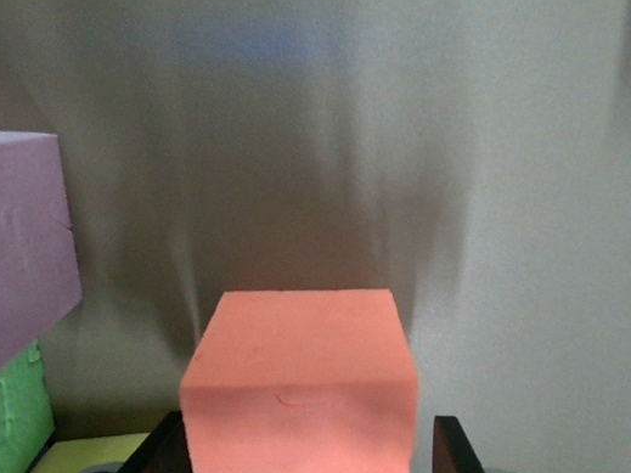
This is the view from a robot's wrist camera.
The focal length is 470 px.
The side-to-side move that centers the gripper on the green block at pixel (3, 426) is 10.4 centimeters to the left.
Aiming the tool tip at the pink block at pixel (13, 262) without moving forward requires 8.1 centimeters to the left and 6.6 centimeters up.
